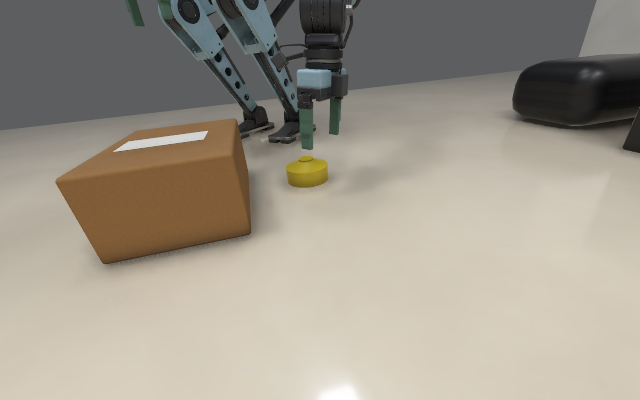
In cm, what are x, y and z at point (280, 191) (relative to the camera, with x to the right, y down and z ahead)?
(-8.5, -1.8, 58.3)

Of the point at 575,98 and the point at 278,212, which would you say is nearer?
the point at 278,212

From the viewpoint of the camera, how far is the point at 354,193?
54.5cm

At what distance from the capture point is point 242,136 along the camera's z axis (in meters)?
1.027

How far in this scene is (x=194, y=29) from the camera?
31.87 inches

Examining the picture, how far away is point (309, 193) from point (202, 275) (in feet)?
0.874

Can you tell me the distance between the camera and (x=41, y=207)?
615mm

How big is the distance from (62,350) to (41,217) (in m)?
0.444

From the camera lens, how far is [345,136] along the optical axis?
94.2cm

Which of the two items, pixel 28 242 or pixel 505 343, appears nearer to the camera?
pixel 505 343

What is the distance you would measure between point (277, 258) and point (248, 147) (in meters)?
0.624

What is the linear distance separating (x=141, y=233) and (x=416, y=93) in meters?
1.757

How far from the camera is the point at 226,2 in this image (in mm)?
662

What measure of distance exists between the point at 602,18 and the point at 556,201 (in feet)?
7.820

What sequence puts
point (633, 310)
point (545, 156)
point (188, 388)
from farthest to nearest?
point (545, 156) > point (633, 310) > point (188, 388)

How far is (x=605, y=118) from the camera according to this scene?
775 millimetres

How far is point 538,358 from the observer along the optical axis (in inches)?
9.23

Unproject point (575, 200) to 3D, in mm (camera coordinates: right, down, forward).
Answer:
(428, 1, 453)

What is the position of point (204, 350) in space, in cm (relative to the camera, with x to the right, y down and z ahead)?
(-11.4, 14.9, 26.7)

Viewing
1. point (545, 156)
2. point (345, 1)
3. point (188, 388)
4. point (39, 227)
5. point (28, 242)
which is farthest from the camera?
point (545, 156)

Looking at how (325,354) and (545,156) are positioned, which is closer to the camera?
(325,354)

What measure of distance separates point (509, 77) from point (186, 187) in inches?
99.79

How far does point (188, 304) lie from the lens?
32.2 cm
